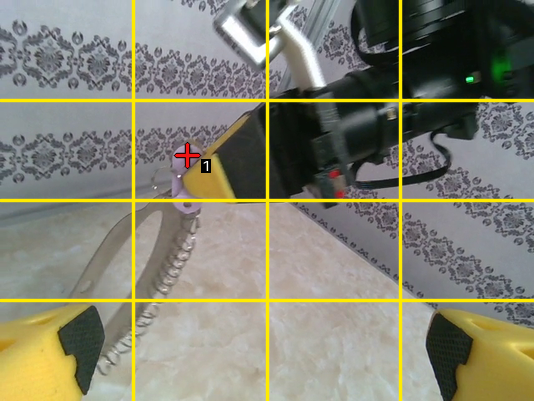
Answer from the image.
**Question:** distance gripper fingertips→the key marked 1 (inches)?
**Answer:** approx. 6.1 inches

